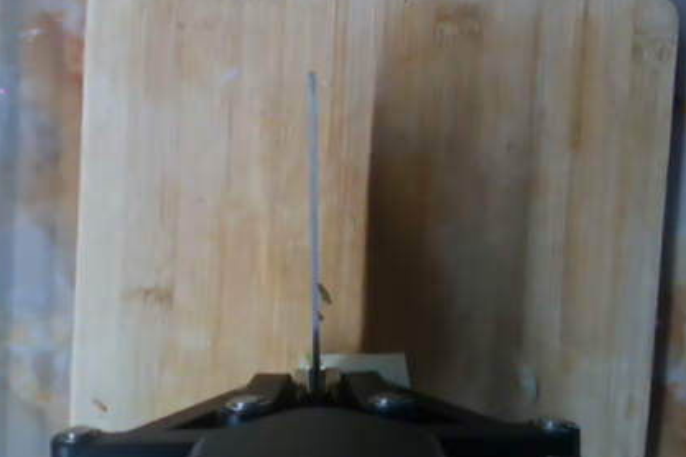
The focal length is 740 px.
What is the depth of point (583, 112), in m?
0.300
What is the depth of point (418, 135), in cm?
29.8
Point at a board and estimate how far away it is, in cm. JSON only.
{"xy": [510, 79], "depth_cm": 29.8}
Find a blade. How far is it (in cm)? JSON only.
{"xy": [313, 104], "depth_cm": 29.4}
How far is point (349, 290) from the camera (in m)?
0.300
